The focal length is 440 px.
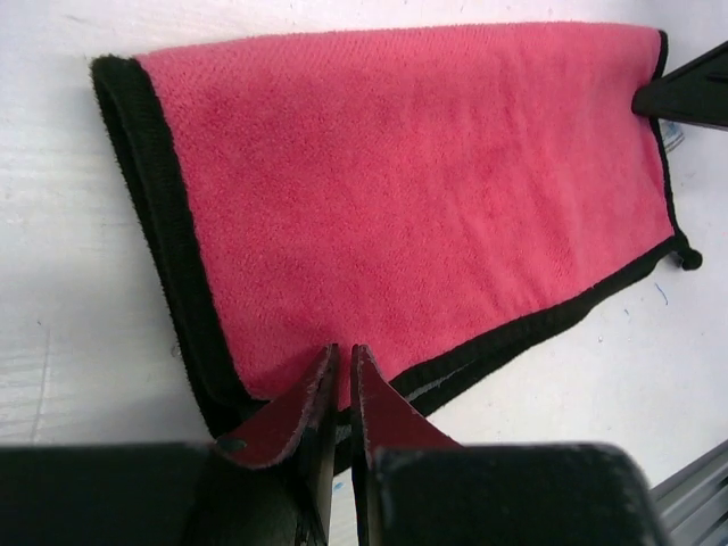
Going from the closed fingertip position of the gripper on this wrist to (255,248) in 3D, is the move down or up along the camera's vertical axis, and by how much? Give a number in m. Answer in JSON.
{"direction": "up", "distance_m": 0.033}

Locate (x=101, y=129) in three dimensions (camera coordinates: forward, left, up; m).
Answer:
(0.121, 0.075, 0.041)

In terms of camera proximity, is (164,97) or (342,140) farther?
(342,140)

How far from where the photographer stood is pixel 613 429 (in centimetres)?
27.1

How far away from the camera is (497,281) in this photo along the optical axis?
7.86 inches

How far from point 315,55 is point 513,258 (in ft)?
0.400

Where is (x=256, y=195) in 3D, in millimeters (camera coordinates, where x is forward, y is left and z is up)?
(139, 36, 26)

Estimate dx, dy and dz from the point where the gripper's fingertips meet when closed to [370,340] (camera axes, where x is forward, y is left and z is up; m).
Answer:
(0.016, -0.008, 0.001)

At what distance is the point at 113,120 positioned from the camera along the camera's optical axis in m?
0.118

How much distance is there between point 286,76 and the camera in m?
0.139

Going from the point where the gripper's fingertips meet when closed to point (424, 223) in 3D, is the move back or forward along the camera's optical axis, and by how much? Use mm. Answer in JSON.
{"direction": "forward", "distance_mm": 29}

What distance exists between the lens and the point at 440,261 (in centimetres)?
18.2

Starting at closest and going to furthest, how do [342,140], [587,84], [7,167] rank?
[7,167]
[342,140]
[587,84]

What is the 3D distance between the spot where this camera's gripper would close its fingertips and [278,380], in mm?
24

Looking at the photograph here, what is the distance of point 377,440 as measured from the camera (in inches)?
2.91

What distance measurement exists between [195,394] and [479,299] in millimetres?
120

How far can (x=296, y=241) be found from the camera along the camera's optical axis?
147mm

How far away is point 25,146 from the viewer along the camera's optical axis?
0.113 meters

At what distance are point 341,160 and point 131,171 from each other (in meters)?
0.066

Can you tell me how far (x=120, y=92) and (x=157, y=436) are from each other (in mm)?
98

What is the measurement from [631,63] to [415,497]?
28.9cm

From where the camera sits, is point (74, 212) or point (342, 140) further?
point (342, 140)

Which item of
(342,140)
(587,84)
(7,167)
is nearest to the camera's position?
(7,167)

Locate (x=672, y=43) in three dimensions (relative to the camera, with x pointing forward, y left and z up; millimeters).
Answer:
(287, -197, 152)

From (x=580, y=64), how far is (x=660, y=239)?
0.127 metres

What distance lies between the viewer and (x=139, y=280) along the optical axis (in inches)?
5.05

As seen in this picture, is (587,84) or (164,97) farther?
(587,84)
